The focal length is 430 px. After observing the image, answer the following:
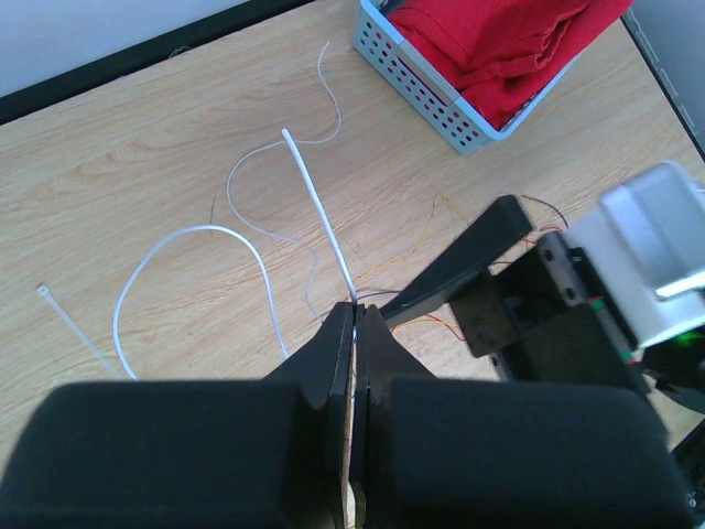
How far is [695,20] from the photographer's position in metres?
0.599

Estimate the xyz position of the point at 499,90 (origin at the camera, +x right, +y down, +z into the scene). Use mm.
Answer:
(162, -189, 467)

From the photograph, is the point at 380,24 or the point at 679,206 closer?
the point at 679,206

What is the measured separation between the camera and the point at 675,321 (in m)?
0.151

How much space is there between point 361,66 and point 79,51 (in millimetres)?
297

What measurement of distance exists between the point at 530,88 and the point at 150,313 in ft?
1.501

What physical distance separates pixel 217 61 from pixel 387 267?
29.1cm

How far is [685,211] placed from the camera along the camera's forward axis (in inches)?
5.39

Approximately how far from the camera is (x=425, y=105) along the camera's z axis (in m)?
0.492

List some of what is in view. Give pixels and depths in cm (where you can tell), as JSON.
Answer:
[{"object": "blue basket", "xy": [424, 88], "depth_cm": 46.9}, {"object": "white zip tie", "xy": [322, 213]}]

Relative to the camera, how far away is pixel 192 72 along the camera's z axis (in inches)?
18.05

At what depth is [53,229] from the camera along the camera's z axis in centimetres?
40.9

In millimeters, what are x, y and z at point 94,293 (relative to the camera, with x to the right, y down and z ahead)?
(-246, 28, 411)

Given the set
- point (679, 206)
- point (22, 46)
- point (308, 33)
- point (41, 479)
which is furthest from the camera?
point (308, 33)

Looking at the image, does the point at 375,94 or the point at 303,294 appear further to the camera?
the point at 375,94

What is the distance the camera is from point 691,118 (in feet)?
2.180

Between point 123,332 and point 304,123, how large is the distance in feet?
0.939

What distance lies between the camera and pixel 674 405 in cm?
55.3
